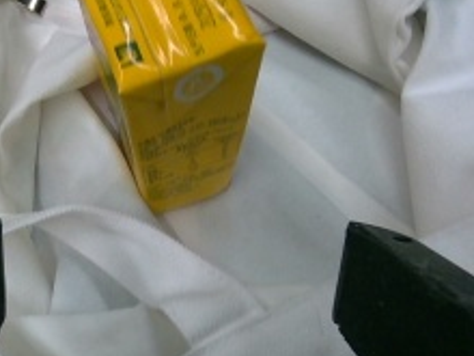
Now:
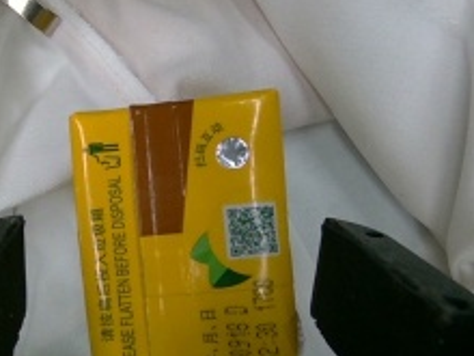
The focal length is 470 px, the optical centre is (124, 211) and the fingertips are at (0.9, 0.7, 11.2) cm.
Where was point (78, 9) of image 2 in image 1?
out of view
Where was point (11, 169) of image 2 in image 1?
[32, 80]
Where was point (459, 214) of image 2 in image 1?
[375, 23]
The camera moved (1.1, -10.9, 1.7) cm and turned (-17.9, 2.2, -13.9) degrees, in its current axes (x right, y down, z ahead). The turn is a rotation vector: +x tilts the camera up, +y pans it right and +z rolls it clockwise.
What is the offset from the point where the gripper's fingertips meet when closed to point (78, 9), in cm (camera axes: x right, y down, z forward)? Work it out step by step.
In image 1: out of view, so can't triangulate
Depth by eye ≈ 17.7 cm
Right of the camera = (x − centre x) × depth / focal length = (78 − 124) × 17.7 / 470 = -1.7 cm
Down from the camera = (y − centre y) × depth / focal length = (9 − 211) × 17.7 / 470 = -7.6 cm
Offset = (right, down, depth) − fingertips = (-1.7, -7.6, 17.7) − (0.9, 0.7, 11.2) = (-2.6, -8.3, 6.5) cm
Is that point where the fingertips would close? no
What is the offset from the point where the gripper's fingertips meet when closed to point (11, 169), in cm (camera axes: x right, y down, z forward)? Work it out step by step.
In image 1: (32, 80)
Lens distortion: small
With the camera's turn undone = (32, 80) rotated by (17.9, -2.2, 13.9) degrees = (57, -126)
Disparity in y = -126 − 169 = -295 px
Pixels from centre = -126 − 211 = -337 px
Depth = (focal length × move down − pixels from centre × move ahead) / disparity = (470 × (-10.9) − (-337) × 1.7) / (-295) = (-5123 − (-572.9)) / (-295) = -4550.1 / (-295) = 15.4 cm
Right of the camera = (x − centre x) × depth / focal length = (11 − 124) × 15.4 / 470 = -3.7 cm
Down from the camera = (y − centre y) × depth / focal length = (169 − 211) × 15.4 / 470 = -1.4 cm
Offset = (right, down, depth) − fingertips = (-3.7, -1.4, 15.4) − (0.9, 0.7, 11.2) = (-4.6, -2.1, 4.2) cm
Is that point where the fingertips would close? no
